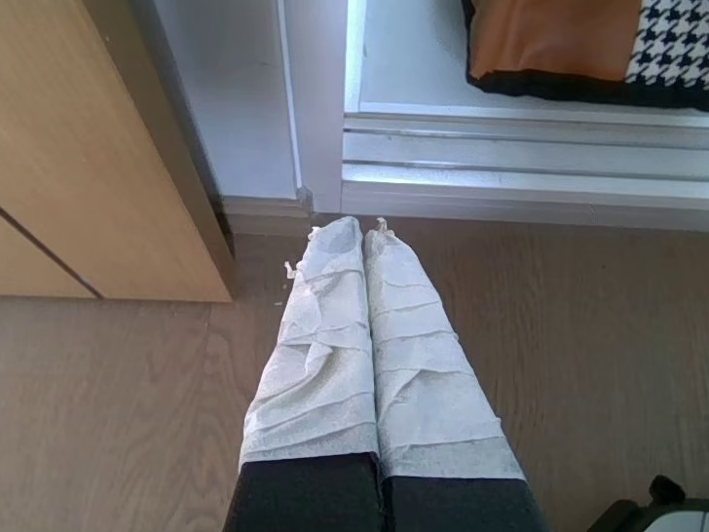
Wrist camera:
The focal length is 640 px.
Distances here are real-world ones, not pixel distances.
straight-line distance the point at (470,31) to the point at (26,376): 624 mm.
distance between the point at (37,499) and the point at (657,22): 825 mm.
range to the point at (531,121): 778 mm.
depth at the point at (470,31): 683 mm.
viewer distance to the point at (37,499): 655 mm.
the point at (699,83) to the point at (622,191) straight line: 132 mm.
